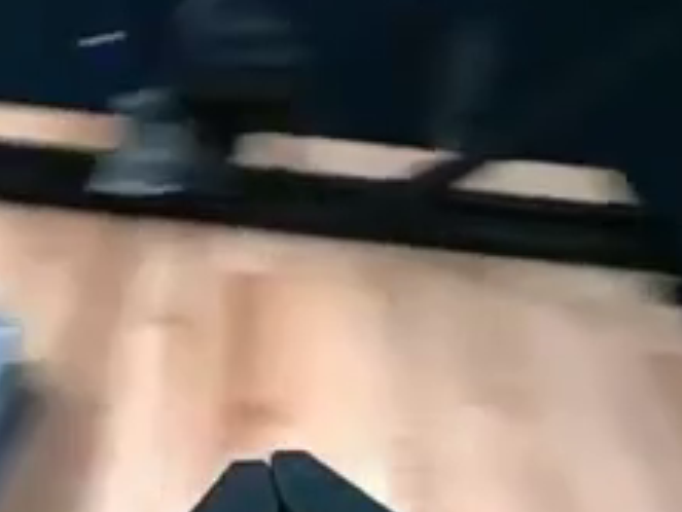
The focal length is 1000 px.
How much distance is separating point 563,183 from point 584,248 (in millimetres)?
116

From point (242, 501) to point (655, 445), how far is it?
582 mm

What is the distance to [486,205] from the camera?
84.4cm

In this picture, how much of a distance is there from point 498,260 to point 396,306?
0.119m

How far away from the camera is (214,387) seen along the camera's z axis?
1.993 feet

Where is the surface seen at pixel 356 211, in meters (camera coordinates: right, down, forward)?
(0.009, -0.034, 0.796)

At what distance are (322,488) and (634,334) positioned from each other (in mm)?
673

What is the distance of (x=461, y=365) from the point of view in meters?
0.671

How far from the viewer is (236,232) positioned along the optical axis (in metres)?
0.775

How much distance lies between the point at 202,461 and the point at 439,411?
158mm

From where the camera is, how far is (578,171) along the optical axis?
94.5cm

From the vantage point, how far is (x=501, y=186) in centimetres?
88.2

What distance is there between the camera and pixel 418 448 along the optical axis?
23.17 inches

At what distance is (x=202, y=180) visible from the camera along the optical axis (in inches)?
31.37

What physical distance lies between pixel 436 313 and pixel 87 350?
248 mm

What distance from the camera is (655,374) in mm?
696

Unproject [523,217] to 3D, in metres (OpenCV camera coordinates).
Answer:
(0.142, -0.030, 0.837)

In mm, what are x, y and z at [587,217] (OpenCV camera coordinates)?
(196, -30, 854)
